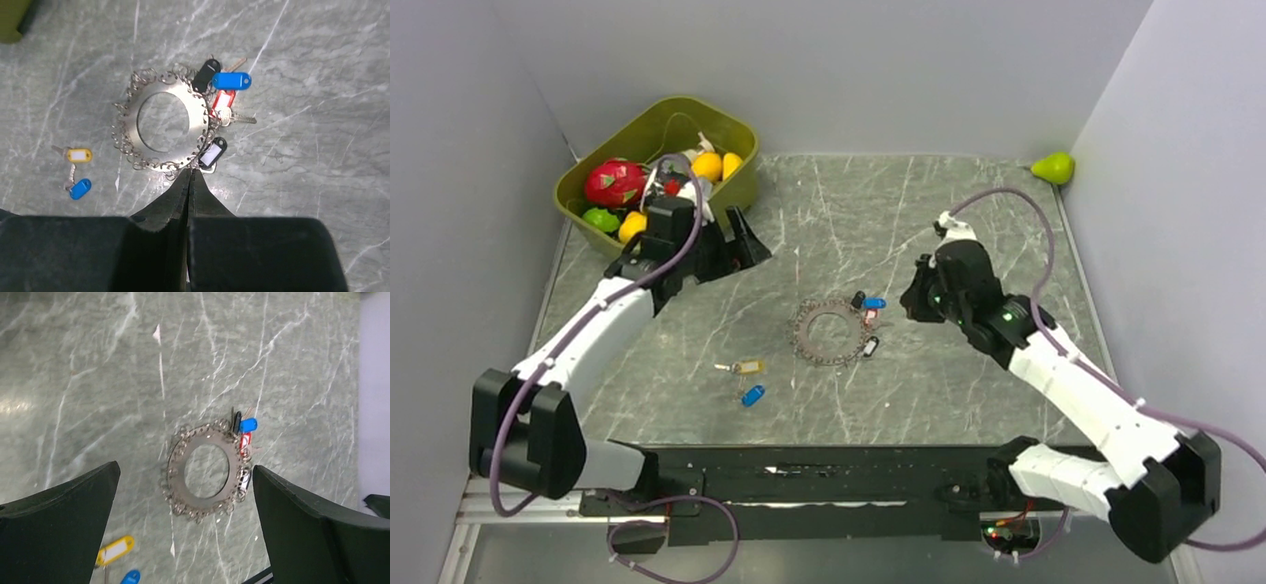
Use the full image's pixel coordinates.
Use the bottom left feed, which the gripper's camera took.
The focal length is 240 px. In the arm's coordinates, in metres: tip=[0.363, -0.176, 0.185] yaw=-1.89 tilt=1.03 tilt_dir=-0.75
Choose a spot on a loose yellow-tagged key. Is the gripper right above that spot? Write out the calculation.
Loose yellow-tagged key: at (115, 550)
Going straight down, the gripper lands at: (109, 453)
Error right in the picture ≈ 0.008 m
Error up in the picture ≈ -0.121 m
Picture right, in the arm's axes = (cos(yaw), sin(yaw)) = (cos(-1.89), sin(-1.89)) = (-0.314, -0.949)
Picture up, in the arm's axes = (-sin(yaw), cos(yaw)) = (0.949, -0.314)
Move = error right · picture right + error up · picture up = 0.008 · (-0.314, -0.949) + (-0.121) · (0.949, -0.314) = (-0.117, 0.030) m
New position = tip + move = (0.363, -0.176) + (-0.117, 0.030) = (0.246, -0.146) m
Length of the move = √((-0.117)² + 0.030²) = 0.121 m
Lined up (within 0.02 m)? 0.121 ≥ 0.02, so no
